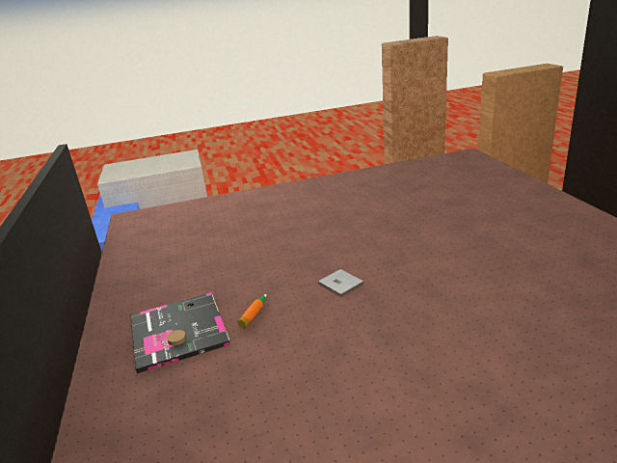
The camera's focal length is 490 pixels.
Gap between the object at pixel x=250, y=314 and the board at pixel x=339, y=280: 10 cm
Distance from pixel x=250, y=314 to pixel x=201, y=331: 8 cm
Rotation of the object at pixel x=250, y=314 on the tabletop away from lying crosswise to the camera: 67 deg
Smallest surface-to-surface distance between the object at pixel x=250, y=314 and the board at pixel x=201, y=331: 2 cm
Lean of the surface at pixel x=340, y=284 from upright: 86 deg
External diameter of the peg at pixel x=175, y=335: 3 cm
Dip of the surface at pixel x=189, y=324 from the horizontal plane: 0 deg
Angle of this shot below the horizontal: 27 deg
